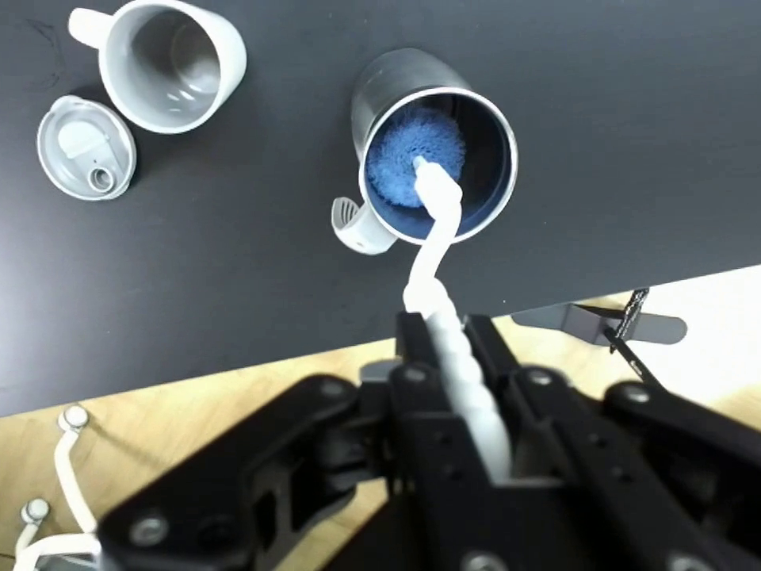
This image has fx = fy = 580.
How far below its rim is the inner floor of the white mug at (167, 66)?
Approximately 0.13m
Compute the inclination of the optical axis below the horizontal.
Approximately 65 deg
